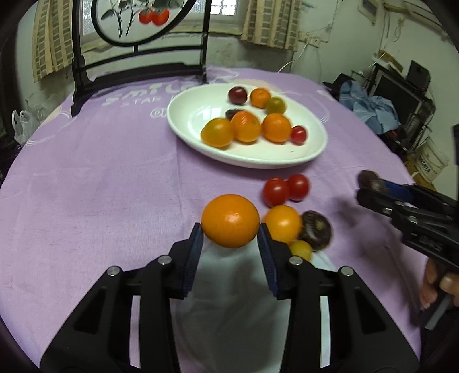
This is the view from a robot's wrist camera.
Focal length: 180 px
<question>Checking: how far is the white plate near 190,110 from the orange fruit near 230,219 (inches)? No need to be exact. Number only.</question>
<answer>9</answer>
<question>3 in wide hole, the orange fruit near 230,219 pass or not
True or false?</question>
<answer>true</answer>
